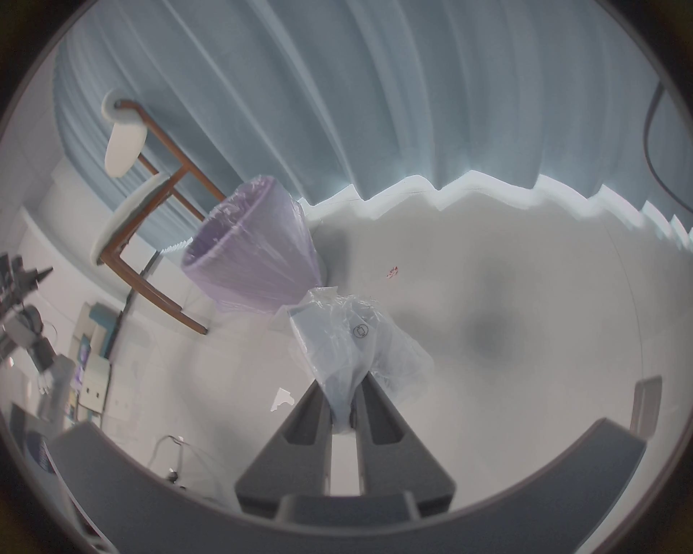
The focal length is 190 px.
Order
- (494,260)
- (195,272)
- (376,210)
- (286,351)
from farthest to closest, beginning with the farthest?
1. (376,210)
2. (286,351)
3. (494,260)
4. (195,272)

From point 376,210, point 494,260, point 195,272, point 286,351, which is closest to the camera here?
point 195,272

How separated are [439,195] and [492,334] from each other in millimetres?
388

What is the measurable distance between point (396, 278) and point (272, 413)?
36.3 cm

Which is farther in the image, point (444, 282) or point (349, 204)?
point (349, 204)

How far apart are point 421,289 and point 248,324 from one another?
1.410 ft

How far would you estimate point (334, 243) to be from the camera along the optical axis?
0.505 m

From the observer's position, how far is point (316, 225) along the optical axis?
59.2 cm

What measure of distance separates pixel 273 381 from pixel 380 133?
617 mm

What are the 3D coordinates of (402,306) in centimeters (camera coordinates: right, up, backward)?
(10.3, -5.3, -32.7)

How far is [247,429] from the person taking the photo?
287 mm

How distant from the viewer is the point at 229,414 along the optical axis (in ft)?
1.044

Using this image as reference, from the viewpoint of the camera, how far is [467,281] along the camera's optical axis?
0.298 metres

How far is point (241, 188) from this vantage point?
13.20 inches

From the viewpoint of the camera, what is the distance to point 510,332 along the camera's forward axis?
0.727ft

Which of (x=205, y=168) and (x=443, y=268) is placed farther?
(x=205, y=168)

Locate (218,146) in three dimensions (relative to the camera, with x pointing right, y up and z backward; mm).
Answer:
(-423, 434, -466)

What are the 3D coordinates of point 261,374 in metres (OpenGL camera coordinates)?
(-0.181, -0.210, -0.353)

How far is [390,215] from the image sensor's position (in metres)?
0.484

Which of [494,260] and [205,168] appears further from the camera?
[205,168]

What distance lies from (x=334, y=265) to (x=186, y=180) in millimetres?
843

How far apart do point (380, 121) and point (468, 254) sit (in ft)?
1.221

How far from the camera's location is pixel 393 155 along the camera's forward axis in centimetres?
43.9
